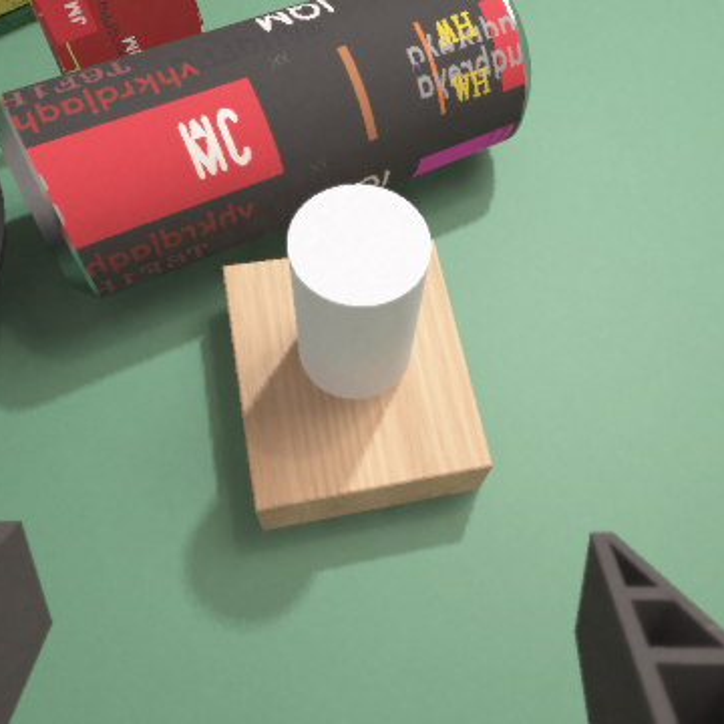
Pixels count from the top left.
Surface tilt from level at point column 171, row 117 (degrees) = 20°
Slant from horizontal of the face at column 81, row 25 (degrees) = 69°
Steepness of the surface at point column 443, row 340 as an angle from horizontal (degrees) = 0°
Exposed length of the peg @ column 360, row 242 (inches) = 1.9 inches
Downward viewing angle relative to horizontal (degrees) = 65°
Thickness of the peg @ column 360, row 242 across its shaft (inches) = 1.1 inches
